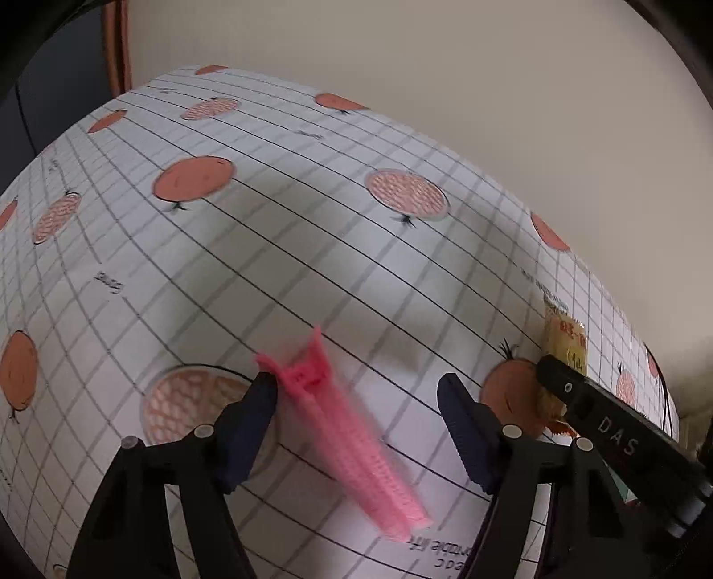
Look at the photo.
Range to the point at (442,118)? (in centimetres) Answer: roughly 26.3 cm
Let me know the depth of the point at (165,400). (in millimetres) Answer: roughly 107 mm
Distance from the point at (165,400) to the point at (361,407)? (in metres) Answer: roughly 0.101 m
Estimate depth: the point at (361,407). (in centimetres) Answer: roughly 13.0 cm
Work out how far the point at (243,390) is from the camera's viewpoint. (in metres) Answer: roughly 0.121 m
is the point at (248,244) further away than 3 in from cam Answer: yes
